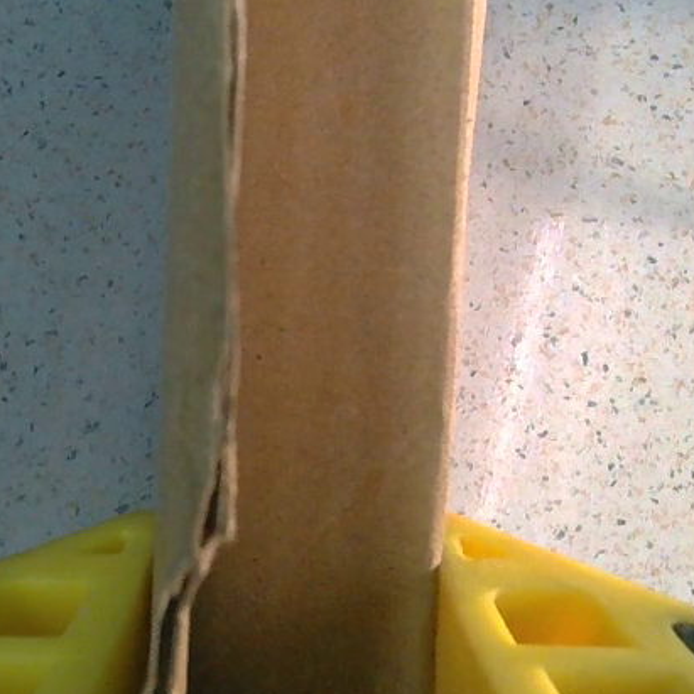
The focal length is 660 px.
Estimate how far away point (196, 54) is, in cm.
7.9
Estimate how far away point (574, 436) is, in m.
0.253
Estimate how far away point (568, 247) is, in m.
0.257
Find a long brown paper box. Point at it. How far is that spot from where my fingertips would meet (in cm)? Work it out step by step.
Where the fingertips would meet: pixel (289, 551), depth: about 9.3 cm
Long brown paper box: pixel (331, 19), depth: about 7.7 cm
Forward = object depth - fingertip depth = 7.7 - 9.3 = -1.6 cm
Right of the fingertips: about 0.5 cm
Down from the fingertips: about -6.8 cm
Straight-line distance = sqrt(forward^2 + right^2 + down^2) = sqrt((-1.6)^2 + 0.5^2 + (-6.8)^2) = 7.0 cm
